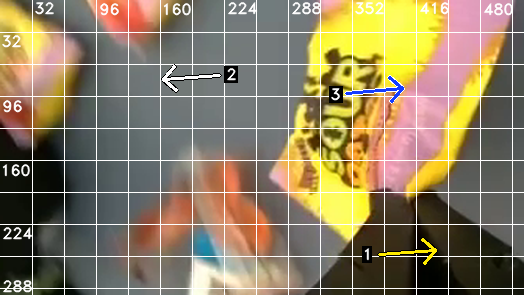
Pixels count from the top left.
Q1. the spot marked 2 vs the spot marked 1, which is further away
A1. The spot marked 2

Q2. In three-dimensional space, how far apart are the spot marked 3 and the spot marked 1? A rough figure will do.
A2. Roughly 5 cm

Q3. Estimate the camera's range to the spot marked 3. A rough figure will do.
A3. Roughly 11 cm

